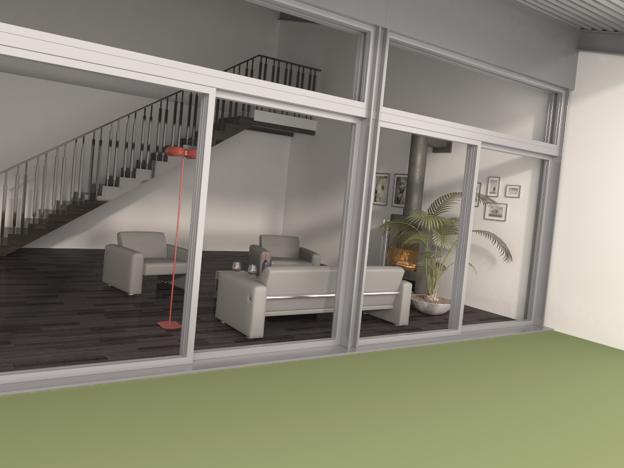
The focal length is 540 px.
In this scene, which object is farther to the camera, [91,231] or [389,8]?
[91,231]

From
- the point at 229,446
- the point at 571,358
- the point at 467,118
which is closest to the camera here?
the point at 229,446

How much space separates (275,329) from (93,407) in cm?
248

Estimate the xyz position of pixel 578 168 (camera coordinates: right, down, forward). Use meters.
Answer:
(3.34, -0.56, 6.77)

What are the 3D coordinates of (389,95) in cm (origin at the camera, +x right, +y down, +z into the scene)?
(140, -213, 975)

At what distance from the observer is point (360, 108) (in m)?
5.04

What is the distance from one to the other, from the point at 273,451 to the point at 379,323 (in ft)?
11.5

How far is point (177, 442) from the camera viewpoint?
3058 millimetres

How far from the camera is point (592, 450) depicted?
3.47 m

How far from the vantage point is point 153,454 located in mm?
2895

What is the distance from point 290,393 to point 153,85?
929 centimetres

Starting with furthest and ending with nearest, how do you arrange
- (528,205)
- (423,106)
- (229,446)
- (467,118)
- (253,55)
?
1. (253,55)
2. (423,106)
3. (467,118)
4. (528,205)
5. (229,446)

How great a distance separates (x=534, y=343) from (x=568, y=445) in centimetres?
278

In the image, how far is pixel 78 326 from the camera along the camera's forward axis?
5.13m

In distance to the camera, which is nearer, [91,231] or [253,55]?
[91,231]

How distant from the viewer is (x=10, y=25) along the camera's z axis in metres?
3.42

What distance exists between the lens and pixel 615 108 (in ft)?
21.1

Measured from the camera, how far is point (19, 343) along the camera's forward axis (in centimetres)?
448

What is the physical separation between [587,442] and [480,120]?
537 cm

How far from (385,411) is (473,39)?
3969mm

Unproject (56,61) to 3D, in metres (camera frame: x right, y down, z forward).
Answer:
(-1.70, -1.01, 3.59)

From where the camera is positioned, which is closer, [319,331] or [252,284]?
[252,284]

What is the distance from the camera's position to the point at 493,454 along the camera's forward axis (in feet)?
10.8
